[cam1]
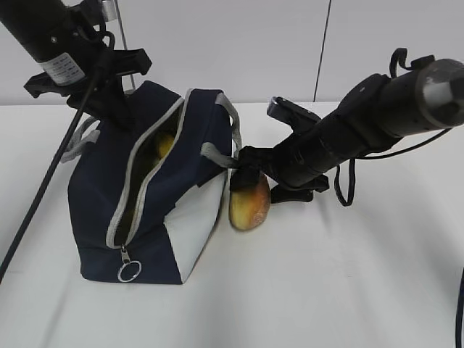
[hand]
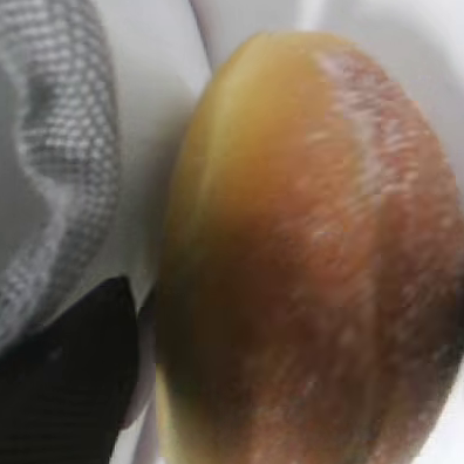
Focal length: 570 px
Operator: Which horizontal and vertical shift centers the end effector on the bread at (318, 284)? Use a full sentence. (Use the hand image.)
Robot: To center the bread at (318, 284) on the tool axis, the gripper moves 0.2cm right and 1.9cm up.
